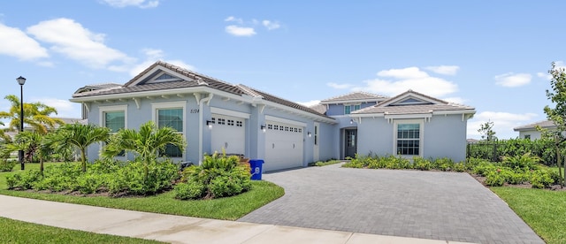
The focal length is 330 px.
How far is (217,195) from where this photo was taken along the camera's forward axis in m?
8.80

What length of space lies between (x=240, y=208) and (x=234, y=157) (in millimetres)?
2680

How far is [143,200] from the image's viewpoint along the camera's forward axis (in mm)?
8750

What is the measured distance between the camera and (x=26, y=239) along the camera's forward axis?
5.58 meters

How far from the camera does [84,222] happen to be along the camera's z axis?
6824 mm

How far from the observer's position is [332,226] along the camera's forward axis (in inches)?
250

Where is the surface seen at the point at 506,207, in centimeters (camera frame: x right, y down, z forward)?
(544, 208, 811)

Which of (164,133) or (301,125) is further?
(301,125)

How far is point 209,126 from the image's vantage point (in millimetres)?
12812

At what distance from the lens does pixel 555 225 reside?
6387 millimetres

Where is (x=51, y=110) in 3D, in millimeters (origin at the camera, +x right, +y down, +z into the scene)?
(-19175, -990, 27625)

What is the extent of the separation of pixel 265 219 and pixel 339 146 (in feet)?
64.0

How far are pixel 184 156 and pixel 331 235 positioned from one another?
8.62m

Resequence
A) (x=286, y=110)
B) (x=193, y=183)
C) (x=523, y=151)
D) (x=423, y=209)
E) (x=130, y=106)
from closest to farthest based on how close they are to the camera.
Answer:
(x=423, y=209)
(x=193, y=183)
(x=130, y=106)
(x=286, y=110)
(x=523, y=151)

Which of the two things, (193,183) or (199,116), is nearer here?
(193,183)

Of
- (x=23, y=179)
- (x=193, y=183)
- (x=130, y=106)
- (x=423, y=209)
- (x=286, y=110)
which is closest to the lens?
(x=423, y=209)

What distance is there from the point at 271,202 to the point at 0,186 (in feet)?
33.7

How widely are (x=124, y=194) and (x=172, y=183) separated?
4.72 feet

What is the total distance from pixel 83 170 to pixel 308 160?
12.6 metres

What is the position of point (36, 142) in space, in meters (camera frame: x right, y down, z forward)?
(-10.46, 0.88, 14.15)

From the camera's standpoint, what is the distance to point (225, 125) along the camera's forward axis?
556 inches

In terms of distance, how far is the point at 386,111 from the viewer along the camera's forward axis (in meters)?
20.3

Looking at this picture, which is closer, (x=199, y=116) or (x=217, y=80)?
(x=199, y=116)
